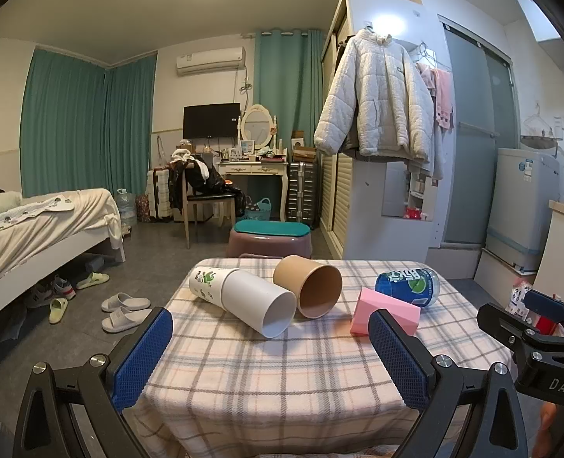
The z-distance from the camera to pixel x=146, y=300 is 1.1 meters.
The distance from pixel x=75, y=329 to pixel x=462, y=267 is 2.6 meters.
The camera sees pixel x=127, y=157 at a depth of 2.9 meters.
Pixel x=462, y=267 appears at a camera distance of 1.5 meters.
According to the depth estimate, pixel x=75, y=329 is 0.8 meters from the camera.
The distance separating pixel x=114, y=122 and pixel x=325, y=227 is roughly 3.4 meters.
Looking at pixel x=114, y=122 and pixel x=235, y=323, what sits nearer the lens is pixel x=235, y=323.
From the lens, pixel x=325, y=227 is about 2.4 meters away.
